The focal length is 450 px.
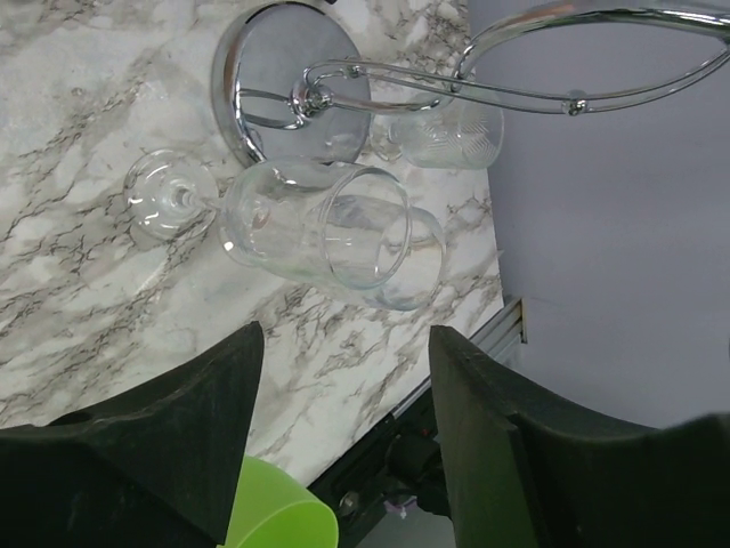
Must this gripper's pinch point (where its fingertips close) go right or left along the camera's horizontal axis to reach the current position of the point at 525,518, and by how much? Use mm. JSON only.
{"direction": "right", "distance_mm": 30}

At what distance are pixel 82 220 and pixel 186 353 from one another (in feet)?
0.413

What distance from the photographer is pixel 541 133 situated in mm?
538

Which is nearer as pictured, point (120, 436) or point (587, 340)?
point (120, 436)

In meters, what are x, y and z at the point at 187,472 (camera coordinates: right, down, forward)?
(-0.034, 0.036, 0.083)

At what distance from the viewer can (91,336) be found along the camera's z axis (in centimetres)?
31.0

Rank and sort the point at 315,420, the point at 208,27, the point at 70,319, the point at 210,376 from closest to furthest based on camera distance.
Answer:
the point at 210,376 < the point at 70,319 < the point at 208,27 < the point at 315,420

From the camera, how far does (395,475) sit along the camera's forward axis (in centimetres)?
53.1

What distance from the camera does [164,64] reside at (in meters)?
0.307

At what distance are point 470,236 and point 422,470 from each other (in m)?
0.296

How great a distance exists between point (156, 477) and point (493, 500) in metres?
0.058

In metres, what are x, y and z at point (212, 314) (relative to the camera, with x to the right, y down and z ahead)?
(-0.128, 0.029, 0.368)

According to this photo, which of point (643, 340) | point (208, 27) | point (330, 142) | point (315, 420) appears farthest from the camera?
point (643, 340)

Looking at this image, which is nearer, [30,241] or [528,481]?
[528,481]

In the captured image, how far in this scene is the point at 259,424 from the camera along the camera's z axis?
421 mm

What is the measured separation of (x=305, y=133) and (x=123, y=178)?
0.472 feet

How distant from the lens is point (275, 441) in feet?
1.440

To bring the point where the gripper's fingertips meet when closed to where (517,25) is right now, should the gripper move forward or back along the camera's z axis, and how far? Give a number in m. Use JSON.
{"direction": "forward", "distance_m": 0.039}

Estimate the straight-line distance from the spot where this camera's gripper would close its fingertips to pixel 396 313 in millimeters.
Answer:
375

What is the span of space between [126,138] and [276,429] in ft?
0.944

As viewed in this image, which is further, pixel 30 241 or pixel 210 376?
pixel 30 241

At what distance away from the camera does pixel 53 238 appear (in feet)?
0.930

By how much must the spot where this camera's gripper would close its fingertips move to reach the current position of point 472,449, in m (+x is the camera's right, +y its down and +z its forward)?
(0.028, 0.017, -0.056)

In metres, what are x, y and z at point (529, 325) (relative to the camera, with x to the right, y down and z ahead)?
(0.256, 0.074, 0.707)

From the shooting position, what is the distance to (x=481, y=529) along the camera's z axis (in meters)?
0.087

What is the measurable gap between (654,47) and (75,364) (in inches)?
22.14

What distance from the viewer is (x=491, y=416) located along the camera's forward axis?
3.15 inches
